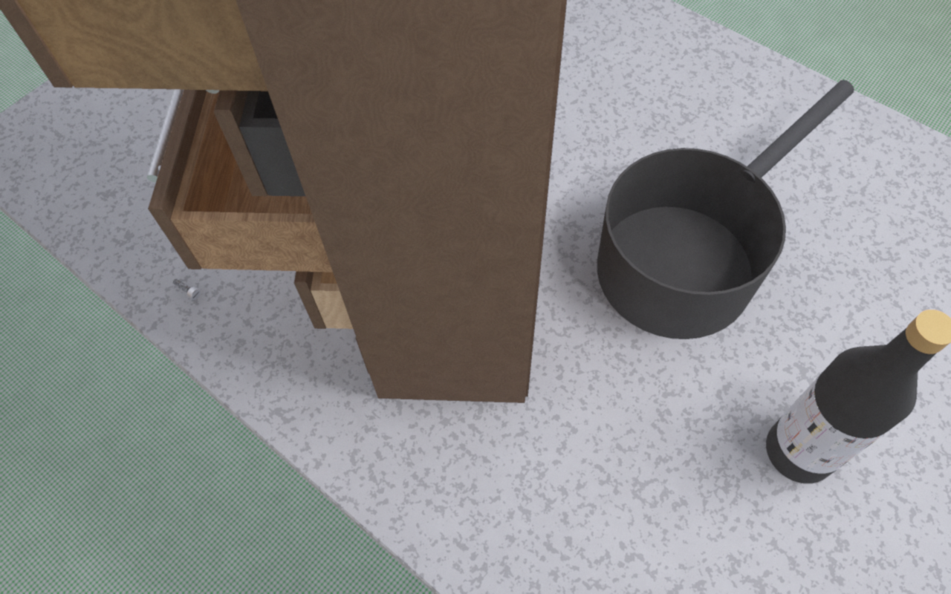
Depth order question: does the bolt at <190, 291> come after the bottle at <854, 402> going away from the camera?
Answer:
yes
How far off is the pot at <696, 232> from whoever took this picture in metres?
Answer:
Depth: 0.993 m.
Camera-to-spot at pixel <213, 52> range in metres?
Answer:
Roughly 0.472 m from the viewpoint.
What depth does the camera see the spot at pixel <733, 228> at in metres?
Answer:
Roughly 0.982 m.
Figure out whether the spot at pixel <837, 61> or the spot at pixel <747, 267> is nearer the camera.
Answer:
The spot at pixel <747, 267> is the nearer one.
